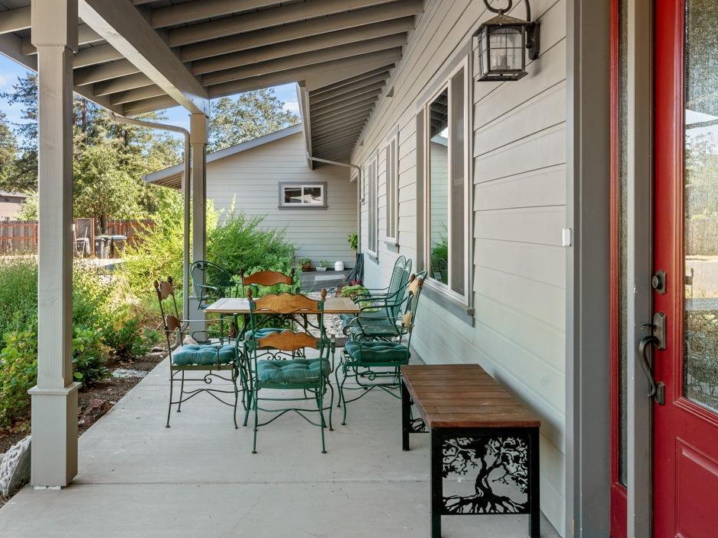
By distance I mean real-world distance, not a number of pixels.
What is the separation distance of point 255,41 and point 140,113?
2.47 meters

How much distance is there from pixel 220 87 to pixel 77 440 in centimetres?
436

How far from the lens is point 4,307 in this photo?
16.5ft

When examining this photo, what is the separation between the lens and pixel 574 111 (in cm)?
229

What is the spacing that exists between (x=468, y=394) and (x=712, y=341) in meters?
1.24

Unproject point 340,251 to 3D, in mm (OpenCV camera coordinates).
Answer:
(-447, -412, 15109)

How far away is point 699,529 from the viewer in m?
1.88

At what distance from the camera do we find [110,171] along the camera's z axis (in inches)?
1044

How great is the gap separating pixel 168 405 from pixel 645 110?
358 centimetres

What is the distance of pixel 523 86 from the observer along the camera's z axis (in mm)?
2898

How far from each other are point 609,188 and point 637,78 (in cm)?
39

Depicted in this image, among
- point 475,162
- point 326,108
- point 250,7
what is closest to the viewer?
point 475,162

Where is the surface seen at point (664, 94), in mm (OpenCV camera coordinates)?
(903, -522, 1965)

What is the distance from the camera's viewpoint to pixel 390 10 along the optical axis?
5.46 m

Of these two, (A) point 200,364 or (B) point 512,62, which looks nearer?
(B) point 512,62

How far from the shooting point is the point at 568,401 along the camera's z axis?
2404 mm

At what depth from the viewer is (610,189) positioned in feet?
7.43

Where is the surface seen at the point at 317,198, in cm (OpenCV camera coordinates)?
(-97, -165, 1499)

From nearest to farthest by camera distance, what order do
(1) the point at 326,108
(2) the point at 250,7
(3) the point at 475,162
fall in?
(3) the point at 475,162
(2) the point at 250,7
(1) the point at 326,108

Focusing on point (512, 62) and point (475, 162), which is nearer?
point (512, 62)

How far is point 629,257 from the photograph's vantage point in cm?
208

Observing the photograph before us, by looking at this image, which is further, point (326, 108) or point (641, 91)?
point (326, 108)

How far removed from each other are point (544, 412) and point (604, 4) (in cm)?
157
